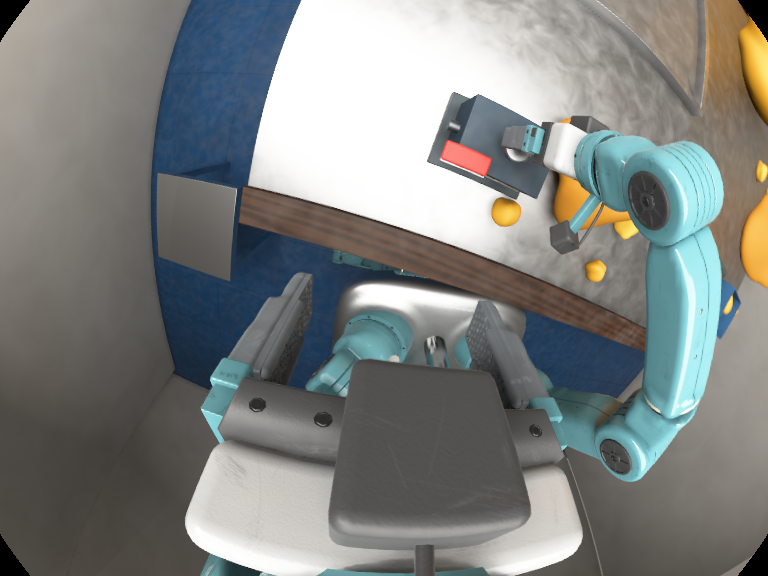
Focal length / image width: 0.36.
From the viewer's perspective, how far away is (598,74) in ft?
1.083

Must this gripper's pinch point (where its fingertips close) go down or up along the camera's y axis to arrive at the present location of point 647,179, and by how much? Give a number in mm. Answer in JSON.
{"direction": "up", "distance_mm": 81}

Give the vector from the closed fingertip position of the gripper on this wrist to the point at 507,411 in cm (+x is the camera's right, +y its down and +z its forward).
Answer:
(3.2, 2.6, -8.6)

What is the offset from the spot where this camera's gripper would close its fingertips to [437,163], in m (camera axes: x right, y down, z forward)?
(0.090, -0.233, 0.292)

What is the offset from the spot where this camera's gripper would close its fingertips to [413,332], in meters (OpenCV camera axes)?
(0.063, 0.092, 0.471)

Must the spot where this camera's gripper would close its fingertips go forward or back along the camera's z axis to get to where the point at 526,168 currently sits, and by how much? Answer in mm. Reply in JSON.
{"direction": "forward", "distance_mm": 191}

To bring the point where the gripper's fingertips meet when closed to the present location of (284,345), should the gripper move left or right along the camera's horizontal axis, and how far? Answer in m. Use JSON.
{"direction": "left", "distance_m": 0.045}

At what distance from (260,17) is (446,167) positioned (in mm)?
1342

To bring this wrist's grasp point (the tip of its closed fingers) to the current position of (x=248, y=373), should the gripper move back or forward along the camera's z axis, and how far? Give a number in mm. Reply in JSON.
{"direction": "back", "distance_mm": 77}

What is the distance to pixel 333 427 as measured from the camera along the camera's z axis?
0.061 m

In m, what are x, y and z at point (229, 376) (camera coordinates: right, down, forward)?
(-0.050, 0.029, 0.076)

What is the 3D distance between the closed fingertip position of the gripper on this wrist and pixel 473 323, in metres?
0.048

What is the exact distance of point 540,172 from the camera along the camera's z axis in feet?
1.146

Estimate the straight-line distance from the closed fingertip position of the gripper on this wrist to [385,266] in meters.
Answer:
0.966

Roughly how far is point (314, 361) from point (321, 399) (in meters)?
1.816

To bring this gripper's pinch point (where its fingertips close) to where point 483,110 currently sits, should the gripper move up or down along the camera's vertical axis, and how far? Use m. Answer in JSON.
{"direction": "up", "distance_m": 0.261}

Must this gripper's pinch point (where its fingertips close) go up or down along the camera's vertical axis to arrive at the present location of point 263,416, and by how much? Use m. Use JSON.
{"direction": "down", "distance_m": 0.021}

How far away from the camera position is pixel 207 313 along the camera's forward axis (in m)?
1.617

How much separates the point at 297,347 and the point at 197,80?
64.93 inches

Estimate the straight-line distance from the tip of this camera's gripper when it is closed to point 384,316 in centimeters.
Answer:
42.9
